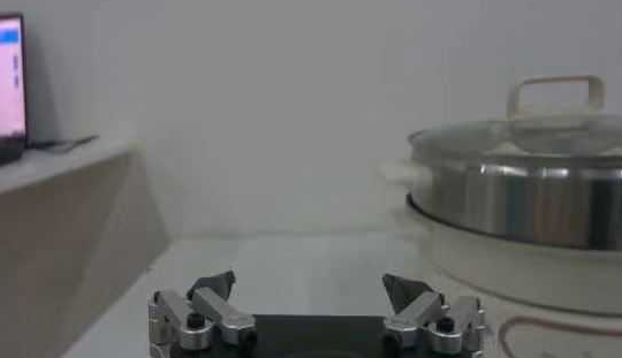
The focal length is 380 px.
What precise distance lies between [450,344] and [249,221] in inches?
25.77

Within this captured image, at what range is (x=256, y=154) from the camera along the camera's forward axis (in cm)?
74.8

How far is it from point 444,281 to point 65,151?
2.064ft

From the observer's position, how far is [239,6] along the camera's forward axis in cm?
69.4

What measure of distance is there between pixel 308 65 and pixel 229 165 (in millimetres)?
246

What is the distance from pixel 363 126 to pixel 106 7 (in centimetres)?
53.8

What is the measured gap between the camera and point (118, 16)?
0.71m

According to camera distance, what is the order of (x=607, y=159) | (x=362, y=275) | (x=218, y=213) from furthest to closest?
(x=218, y=213), (x=362, y=275), (x=607, y=159)

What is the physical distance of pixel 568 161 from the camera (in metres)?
0.29

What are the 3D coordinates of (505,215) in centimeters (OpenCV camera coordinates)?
(16.3, 3.1, 32.3)

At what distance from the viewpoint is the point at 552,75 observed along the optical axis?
2.231 feet

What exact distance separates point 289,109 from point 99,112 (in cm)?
38.7

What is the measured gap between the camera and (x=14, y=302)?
2.814 feet

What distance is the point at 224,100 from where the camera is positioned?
730mm

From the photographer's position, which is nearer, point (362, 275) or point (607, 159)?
point (607, 159)

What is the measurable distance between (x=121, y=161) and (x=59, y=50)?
0.808 ft

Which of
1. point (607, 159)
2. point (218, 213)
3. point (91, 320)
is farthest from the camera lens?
point (91, 320)

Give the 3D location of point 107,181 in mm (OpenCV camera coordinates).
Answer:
(-429, 5, 778)

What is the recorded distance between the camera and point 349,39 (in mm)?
695

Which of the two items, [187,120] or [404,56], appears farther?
[187,120]

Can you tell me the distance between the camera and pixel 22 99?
27.25 inches

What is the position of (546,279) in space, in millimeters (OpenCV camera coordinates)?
(195, 83, 318)
